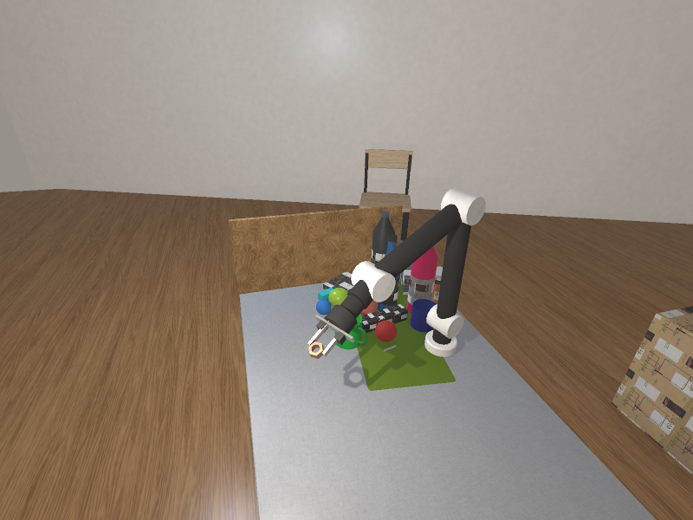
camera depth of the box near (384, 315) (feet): 4.3
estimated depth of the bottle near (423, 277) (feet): 4.3
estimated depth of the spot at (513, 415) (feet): 3.3
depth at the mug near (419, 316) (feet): 4.2
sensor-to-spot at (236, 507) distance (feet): 4.8
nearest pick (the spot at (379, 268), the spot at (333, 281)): spot at (379, 268)
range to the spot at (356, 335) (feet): 3.9
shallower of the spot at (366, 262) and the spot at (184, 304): spot at (366, 262)
